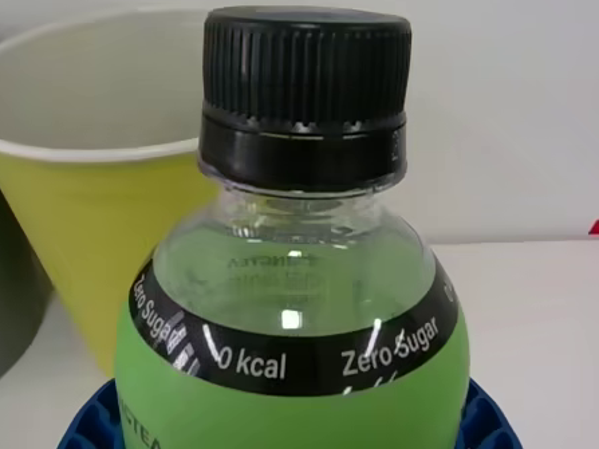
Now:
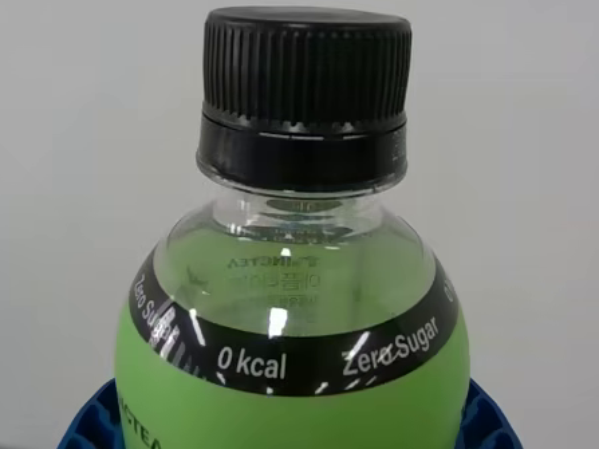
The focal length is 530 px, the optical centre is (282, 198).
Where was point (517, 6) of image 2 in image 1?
out of view
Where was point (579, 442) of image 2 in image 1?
out of view
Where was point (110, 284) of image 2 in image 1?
out of view
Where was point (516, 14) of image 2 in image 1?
out of view
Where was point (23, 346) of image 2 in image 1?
out of view
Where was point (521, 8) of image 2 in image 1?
out of view
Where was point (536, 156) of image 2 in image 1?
out of view
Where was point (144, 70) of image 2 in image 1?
out of view
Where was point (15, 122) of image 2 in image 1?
out of view
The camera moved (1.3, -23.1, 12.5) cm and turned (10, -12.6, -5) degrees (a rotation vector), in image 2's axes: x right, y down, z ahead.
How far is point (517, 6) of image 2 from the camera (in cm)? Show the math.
Match in image 1: out of view, so can't triangulate
Estimated depth ≈ 20.1 cm
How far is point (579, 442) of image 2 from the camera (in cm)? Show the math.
Match in image 1: out of view, so can't triangulate
Estimated depth ≈ 23.6 cm
